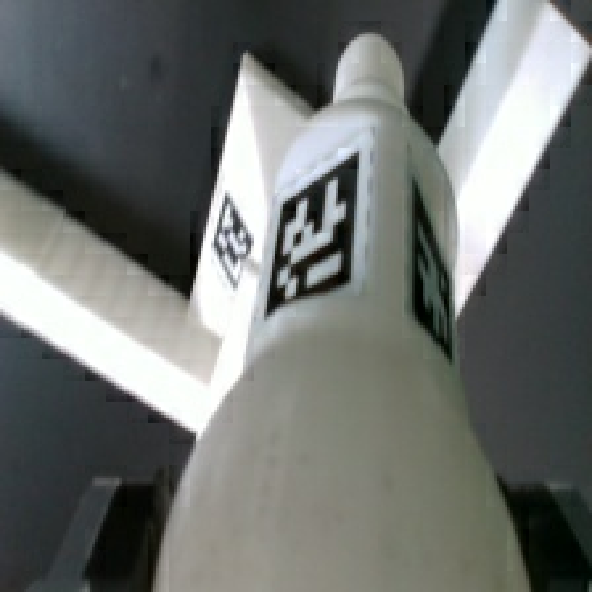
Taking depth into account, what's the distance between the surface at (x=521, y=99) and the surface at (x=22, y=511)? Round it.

Somewhere around 0.34 metres.

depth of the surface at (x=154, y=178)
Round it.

Close to 0.20 metres.

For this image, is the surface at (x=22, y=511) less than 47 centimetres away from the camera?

Yes.

